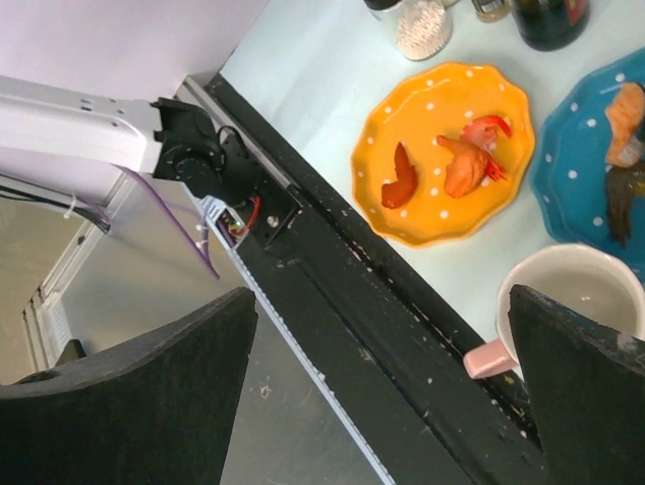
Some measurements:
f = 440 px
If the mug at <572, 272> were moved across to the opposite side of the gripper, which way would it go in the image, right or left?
left
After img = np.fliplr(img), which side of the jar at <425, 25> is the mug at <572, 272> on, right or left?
left
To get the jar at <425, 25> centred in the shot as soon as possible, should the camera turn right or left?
right
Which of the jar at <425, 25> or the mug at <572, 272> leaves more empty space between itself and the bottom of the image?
the jar
